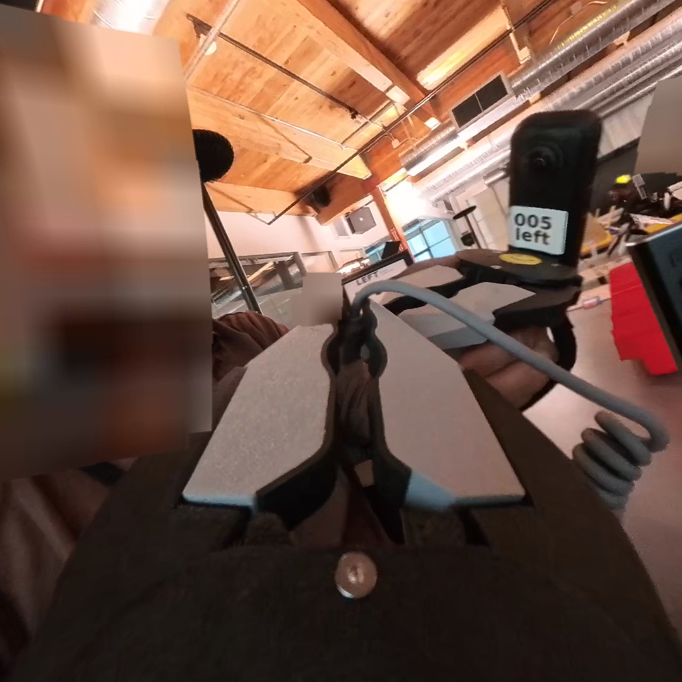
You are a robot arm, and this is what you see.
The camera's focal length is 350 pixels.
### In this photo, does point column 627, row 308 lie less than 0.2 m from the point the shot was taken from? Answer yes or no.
no

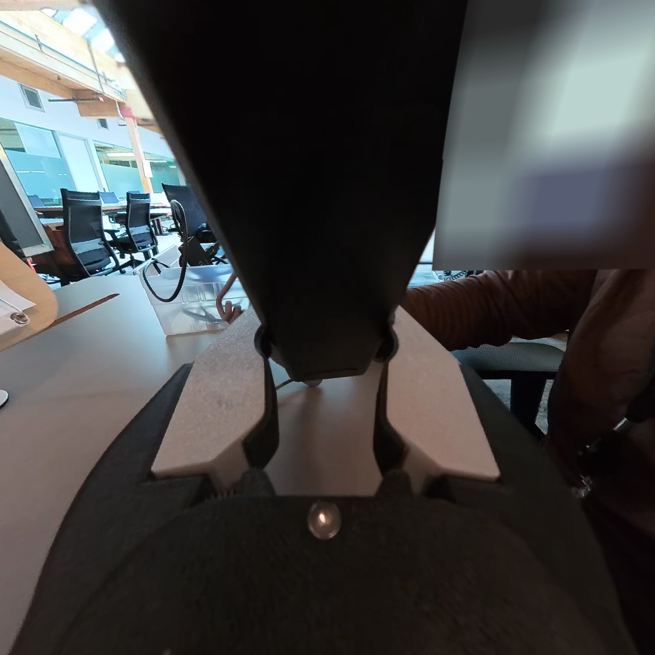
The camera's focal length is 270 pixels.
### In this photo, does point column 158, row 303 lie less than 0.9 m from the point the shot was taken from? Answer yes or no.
yes

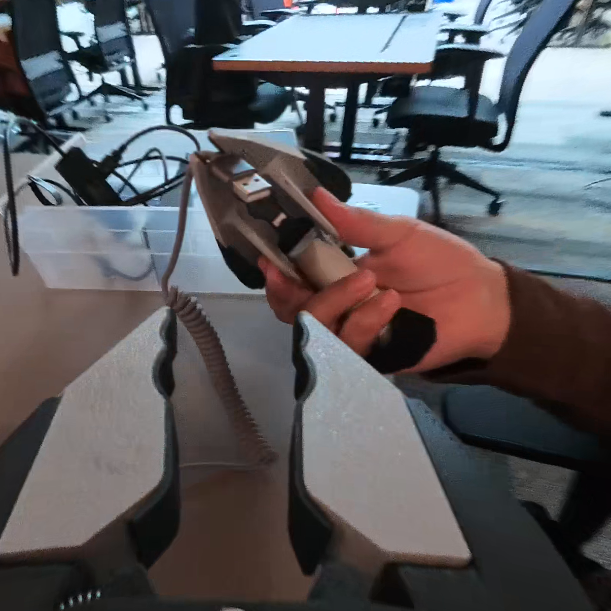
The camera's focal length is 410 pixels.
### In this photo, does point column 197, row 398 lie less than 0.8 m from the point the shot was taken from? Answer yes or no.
yes

